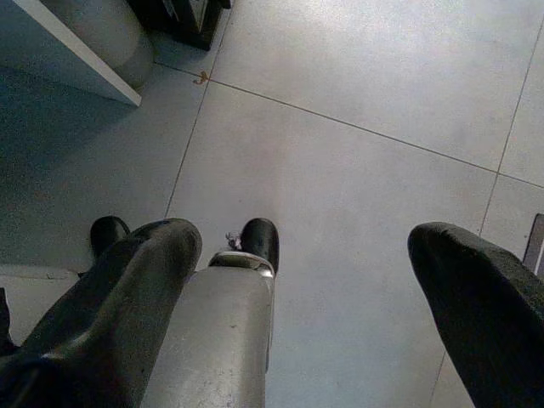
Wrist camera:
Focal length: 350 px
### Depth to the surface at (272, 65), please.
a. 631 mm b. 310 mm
a. 631 mm

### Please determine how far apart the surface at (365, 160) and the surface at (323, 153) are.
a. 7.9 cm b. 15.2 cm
a. 7.9 cm

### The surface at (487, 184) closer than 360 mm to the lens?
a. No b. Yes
a. No

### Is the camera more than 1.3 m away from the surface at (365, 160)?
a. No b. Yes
a. No

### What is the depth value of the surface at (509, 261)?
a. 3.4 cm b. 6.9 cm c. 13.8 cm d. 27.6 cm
b. 6.9 cm

